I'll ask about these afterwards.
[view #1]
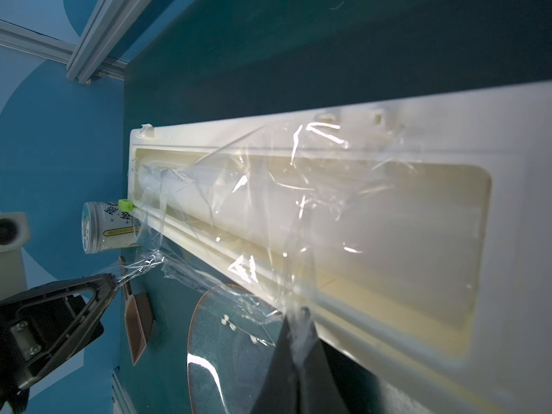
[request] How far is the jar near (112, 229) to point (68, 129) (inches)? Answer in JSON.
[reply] {"answer_in": 11.9}
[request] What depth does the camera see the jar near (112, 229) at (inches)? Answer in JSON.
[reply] {"answer_in": 16.3}
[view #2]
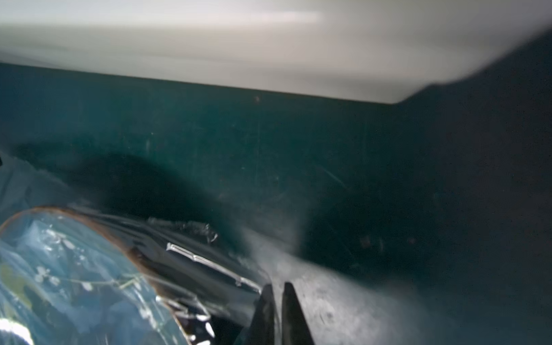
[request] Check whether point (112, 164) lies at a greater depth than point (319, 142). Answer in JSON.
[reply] {"answer": true}
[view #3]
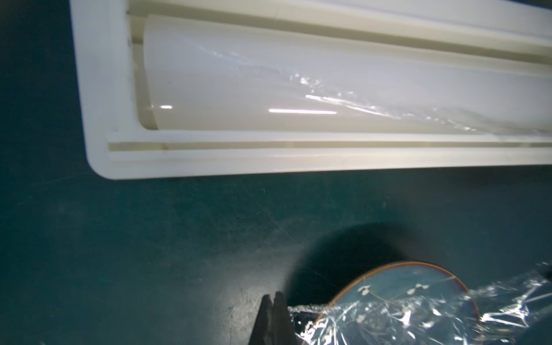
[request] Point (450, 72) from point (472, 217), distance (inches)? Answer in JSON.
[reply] {"answer_in": 5.9}
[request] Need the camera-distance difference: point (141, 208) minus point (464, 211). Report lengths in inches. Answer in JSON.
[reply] {"answer_in": -2.5}
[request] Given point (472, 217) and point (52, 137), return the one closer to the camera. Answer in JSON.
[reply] {"answer": "point (52, 137)"}
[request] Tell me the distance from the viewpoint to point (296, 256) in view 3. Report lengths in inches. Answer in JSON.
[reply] {"answer_in": 7.0}
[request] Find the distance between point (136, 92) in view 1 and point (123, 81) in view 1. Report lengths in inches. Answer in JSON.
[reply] {"answer_in": 5.2}
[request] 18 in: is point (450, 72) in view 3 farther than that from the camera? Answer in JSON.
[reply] {"answer": false}
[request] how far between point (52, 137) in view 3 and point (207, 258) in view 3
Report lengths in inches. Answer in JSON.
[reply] {"answer_in": 5.4}
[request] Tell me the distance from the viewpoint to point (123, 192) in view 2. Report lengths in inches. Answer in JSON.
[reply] {"answer_in": 5.8}
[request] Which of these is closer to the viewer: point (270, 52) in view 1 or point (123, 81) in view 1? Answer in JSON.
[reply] {"answer": "point (270, 52) in view 1"}
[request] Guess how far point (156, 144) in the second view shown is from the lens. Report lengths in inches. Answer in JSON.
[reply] {"answer_in": 5.3}
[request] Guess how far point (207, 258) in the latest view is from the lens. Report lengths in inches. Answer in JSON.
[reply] {"answer_in": 6.4}
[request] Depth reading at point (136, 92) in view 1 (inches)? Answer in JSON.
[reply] {"answer_in": 20.2}
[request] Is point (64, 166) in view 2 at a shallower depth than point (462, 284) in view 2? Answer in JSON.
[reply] {"answer": false}
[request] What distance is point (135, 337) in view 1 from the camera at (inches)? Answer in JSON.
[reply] {"answer_in": 18.2}
